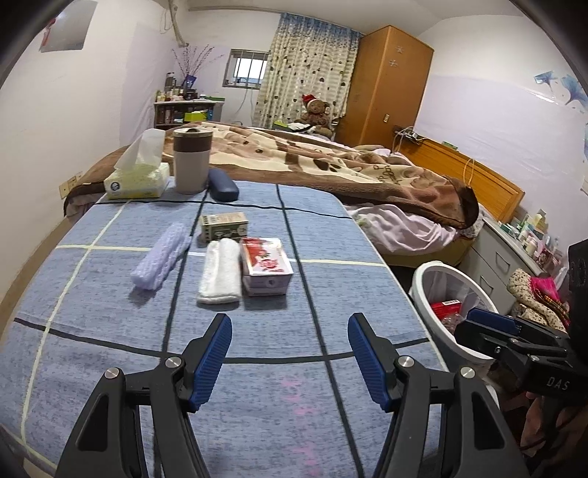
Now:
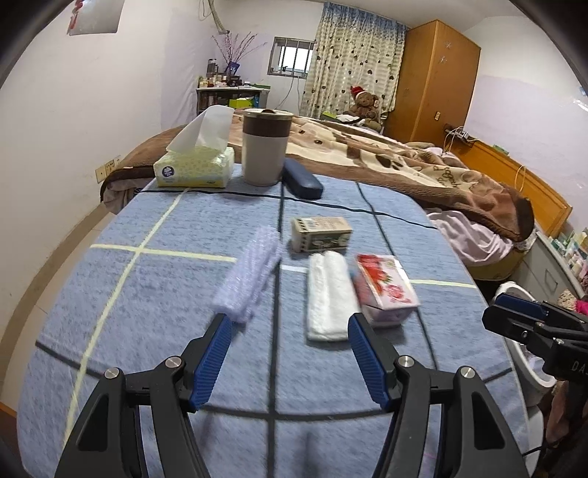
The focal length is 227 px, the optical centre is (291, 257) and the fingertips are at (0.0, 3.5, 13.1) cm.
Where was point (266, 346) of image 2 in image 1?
[167, 307]
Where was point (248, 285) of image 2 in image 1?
[155, 263]
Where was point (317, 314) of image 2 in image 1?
[205, 283]
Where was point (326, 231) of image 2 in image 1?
[224, 223]
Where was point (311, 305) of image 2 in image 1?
[202, 277]
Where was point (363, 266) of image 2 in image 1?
[246, 246]
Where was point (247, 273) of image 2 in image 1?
[155, 255]
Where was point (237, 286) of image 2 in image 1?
[146, 263]
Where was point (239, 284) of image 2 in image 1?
[148, 262]
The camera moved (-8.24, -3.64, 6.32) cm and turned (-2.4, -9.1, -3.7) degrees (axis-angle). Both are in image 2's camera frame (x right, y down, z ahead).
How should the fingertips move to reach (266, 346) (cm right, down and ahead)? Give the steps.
Same point in image 1: (167, 307)
Lens distortion: large, but it has little effect on this depth
With the camera's turn undone = (167, 307) rotated by (2.4, 9.1, 3.7) degrees = (209, 288)
Parallax in y = 288 - 346 = -58 px
Pixels from centre = 288 - 257 = 31 px
Depth = (focal length * move down - pixels from centre * move ahead) / parallax = (227 * (-3.64) - 31 * 6.32) / (-58) = (-826.28 - 195.92) / (-58) = -1022.2 / (-58) = 17.6 cm
Right of the camera ~ -2.1 cm
Down from the camera ~ 7.3 cm
From the fingertips = (right, down, depth) - fingertips = (-2.1, 7.3, 17.6) - (0.0, 3.5, 13.1) = (-2.1, 3.8, 4.5) cm
If I closed now, would that point be between the fingertips? no
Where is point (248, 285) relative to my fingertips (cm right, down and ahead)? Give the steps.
Same point in image 1: (155, 263)
Lens distortion: too large to triangulate
Depth ~ 19.1 cm
Right of the camera = (x - centre x) * depth / focal length = (248 - 291) * 19.1 / 227 = -3.6 cm
Down from the camera = (y - centre y) * depth / focal length = (285 - 257) * 19.1 / 227 = 2.4 cm
From the fingertips = (right, down, depth) - fingertips = (-3.6, 2.4, 19.1) - (0.0, 3.5, 13.1) = (-3.6, -1.1, 6.0) cm
If I closed now, would that point be between the fingertips? no
